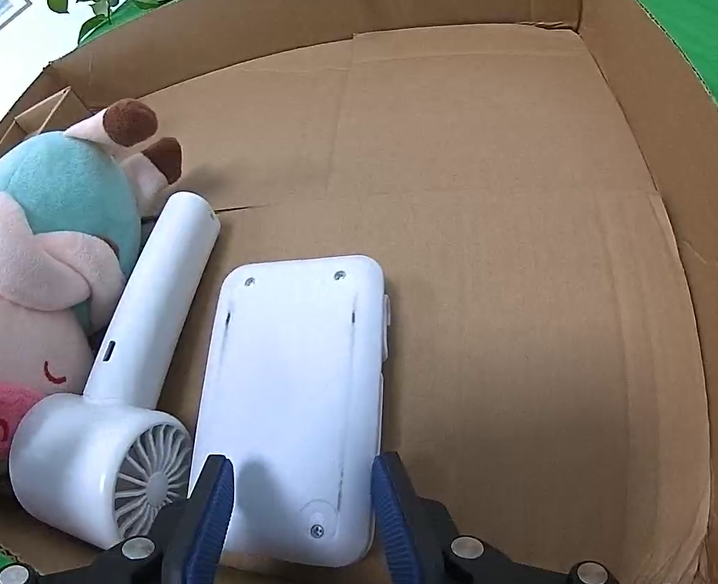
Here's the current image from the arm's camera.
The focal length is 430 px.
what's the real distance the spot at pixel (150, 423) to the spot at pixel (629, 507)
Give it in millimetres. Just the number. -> 166
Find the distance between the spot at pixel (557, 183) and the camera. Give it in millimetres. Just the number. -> 187
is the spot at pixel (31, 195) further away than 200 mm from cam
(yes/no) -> no
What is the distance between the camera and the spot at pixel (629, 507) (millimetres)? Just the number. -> 115
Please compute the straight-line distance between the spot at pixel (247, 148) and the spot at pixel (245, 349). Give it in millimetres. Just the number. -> 148
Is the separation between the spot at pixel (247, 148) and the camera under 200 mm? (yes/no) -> no
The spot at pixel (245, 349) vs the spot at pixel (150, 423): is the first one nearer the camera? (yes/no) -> no
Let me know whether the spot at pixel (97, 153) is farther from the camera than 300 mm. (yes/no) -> no
